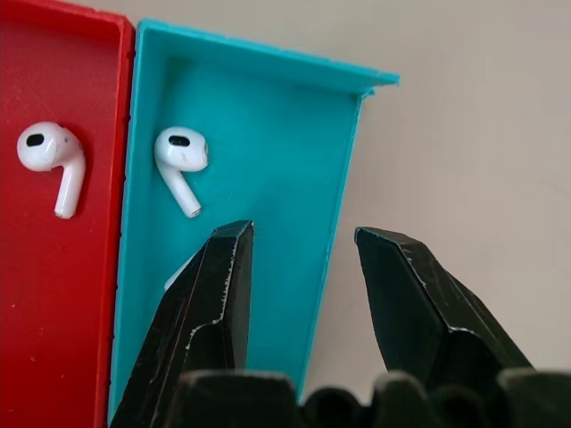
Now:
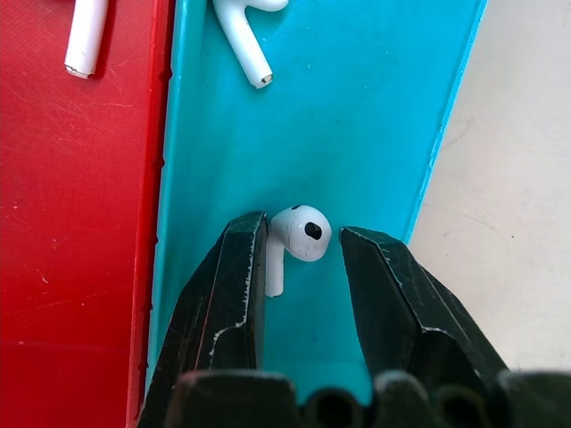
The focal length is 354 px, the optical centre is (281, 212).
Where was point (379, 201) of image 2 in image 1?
[288, 290]
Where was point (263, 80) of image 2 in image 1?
[194, 212]
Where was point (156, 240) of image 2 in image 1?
[109, 336]
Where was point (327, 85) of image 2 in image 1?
[242, 211]
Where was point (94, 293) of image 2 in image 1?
[69, 368]
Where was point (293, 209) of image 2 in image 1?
hidden
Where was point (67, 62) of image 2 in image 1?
[56, 210]
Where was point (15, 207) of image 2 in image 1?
[13, 305]
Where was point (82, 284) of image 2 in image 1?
[60, 361]
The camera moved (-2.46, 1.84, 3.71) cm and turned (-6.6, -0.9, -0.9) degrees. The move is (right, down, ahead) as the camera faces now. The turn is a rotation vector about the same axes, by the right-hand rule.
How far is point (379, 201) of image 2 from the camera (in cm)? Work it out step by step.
In image 1: (288, 290)
Lens distortion: small
With the camera's turn undone = (288, 290) rotated by (6.6, 0.9, 0.9) degrees = (293, 248)
Shift in x = 293 - 379 = -86 px
Pixels from centre = 293 - 281 = 12 px
Depth = (focal length · move right - pixels from centre · move ahead) / shift = (354 · (-2.46) - 12 · 3.71) / (-86) = (-870.84 - 44.52) / (-86) = -915.36 / (-86) = 10.6 cm
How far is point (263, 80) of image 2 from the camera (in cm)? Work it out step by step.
In image 1: (194, 212)
Lens distortion: small
With the camera's turn undone = (194, 212) rotated by (6.6, 0.9, 0.9) degrees = (200, 170)
Shift in y = 170 - 80 = 90 px
Pixels from centre = 170 - 212 = -42 px
Depth = (focal length · move down - pixels from centre · move ahead) / shift = (354 · 1.84 - (-42) · 3.71) / 90 = (651.36 - (-155.82)) / 90 = 807.18 / 90 = 9.0 cm
